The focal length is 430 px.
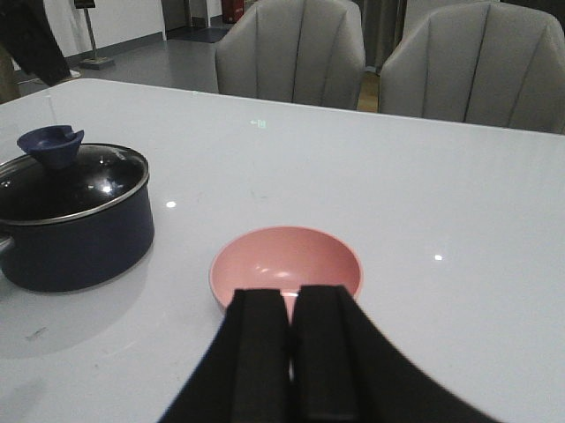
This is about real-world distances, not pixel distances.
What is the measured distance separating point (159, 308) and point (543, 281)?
392mm

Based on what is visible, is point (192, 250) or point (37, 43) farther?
point (192, 250)

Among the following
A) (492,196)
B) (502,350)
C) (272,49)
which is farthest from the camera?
(272,49)

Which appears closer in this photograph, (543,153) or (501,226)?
(501,226)

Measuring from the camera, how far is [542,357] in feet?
1.22

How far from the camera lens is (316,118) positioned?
2.857 ft

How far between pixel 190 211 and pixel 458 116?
95.9cm

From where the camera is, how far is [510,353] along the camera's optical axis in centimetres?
37.5

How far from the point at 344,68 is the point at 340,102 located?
0.325 ft

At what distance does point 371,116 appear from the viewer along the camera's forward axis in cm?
87.4

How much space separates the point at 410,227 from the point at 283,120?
0.41 metres

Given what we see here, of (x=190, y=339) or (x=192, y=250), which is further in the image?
(x=192, y=250)

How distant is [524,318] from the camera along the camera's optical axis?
411mm

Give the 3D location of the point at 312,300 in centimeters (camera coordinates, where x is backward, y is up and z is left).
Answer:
(-10.6, -2.4, -0.8)

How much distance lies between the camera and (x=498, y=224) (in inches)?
21.52

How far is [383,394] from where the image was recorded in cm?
7.1

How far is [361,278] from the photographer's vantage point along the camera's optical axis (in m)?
0.36

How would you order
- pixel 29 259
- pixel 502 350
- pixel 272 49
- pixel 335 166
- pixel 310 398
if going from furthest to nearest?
pixel 272 49 → pixel 335 166 → pixel 29 259 → pixel 502 350 → pixel 310 398

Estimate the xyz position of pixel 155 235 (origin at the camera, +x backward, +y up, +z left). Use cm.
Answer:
(-52.4, -4.2, 15.0)

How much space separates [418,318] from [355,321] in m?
0.34

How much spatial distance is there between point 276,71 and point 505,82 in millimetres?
673

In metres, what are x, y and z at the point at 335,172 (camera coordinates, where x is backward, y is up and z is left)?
(-0.669, 0.045, -0.086)

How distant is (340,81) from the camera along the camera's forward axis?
51.00 inches
